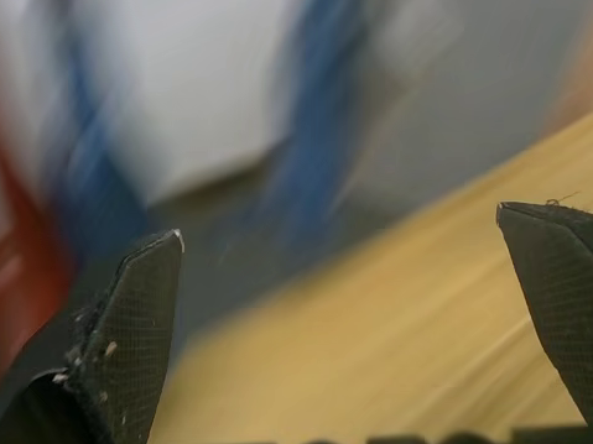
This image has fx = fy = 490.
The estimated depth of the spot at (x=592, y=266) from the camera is 7.3 cm.
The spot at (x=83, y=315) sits 7.0 cm from the camera.
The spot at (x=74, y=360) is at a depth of 6.3 cm.
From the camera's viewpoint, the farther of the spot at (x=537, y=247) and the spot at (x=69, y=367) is the spot at (x=537, y=247).
